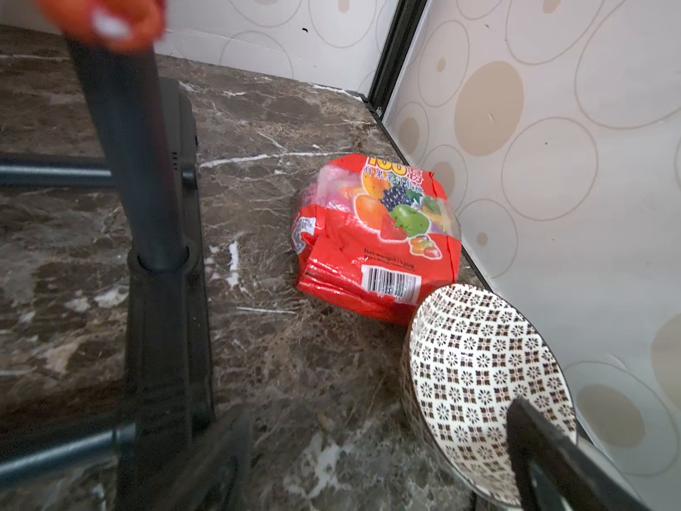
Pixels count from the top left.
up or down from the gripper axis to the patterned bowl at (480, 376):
down
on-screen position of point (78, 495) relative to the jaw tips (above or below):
below
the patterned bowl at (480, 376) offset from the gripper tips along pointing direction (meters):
0.093
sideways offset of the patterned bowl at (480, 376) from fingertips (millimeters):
right 76
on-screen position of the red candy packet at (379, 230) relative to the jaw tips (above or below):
above
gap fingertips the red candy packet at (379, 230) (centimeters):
15.2
